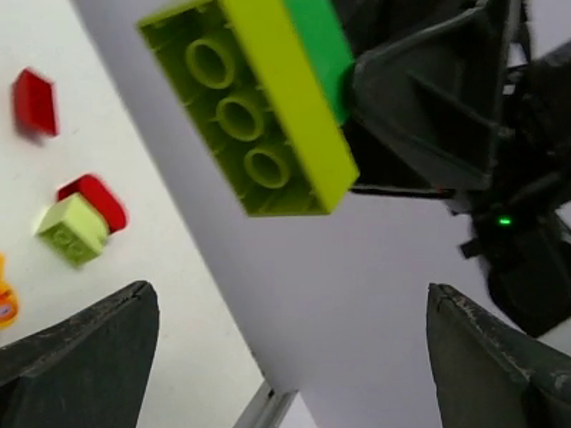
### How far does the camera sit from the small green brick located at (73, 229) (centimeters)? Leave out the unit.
47.6

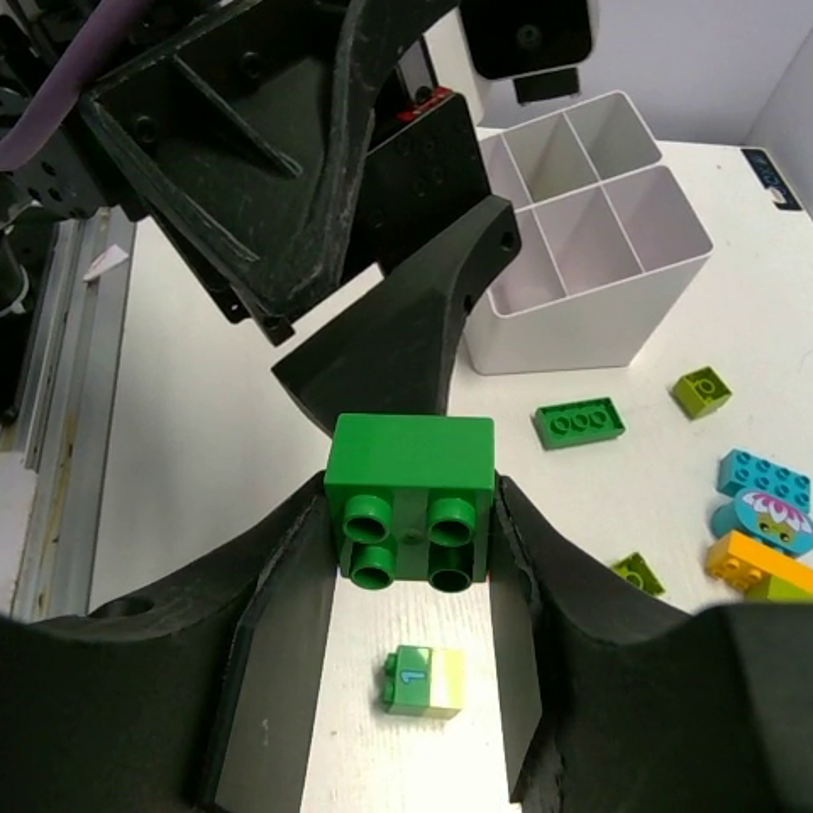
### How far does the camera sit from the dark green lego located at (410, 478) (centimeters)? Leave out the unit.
12.0

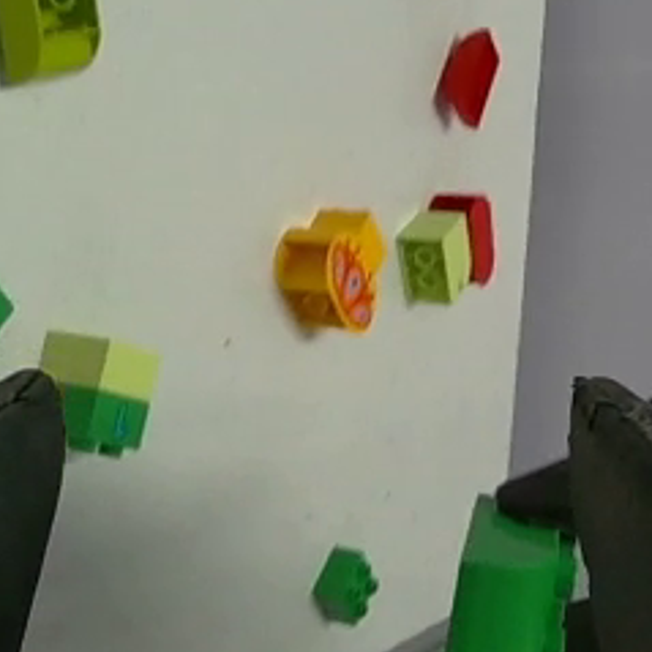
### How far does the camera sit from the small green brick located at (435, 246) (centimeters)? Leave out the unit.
66.6

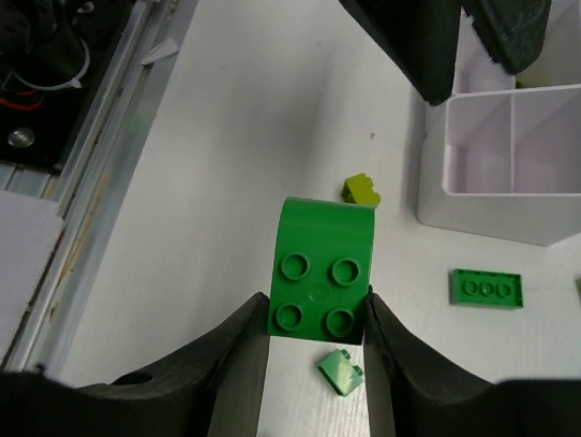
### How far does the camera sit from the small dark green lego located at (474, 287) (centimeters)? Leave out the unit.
38.3

